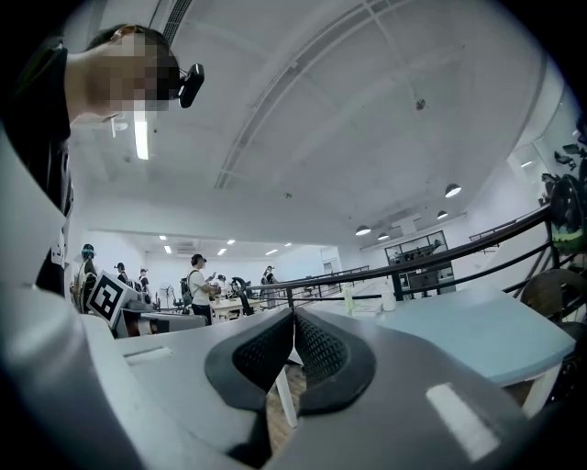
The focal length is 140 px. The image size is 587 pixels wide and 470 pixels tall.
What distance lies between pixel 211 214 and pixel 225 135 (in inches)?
70.96

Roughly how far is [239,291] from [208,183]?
2.990 meters

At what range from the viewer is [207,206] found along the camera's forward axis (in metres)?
3.007

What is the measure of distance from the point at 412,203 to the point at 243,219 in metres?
6.862

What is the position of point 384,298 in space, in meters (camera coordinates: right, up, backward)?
(0.586, -0.385, -0.756)

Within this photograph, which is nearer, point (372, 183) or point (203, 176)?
point (203, 176)

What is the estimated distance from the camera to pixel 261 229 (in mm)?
3835

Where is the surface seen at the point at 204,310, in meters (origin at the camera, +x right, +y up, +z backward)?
(-1.577, -1.280, -2.062)

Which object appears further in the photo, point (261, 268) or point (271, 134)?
point (261, 268)

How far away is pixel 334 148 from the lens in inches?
109.04

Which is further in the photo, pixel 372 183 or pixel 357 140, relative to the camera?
pixel 372 183

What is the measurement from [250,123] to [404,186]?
5.229 m

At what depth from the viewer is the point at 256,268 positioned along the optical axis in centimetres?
625.0

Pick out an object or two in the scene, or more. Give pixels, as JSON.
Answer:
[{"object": "table", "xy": [477, 336]}]

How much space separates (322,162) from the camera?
314.4 centimetres

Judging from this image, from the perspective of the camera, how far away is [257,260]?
635.9 cm

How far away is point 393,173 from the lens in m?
3.534

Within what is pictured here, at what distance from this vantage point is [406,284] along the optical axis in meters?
6.092
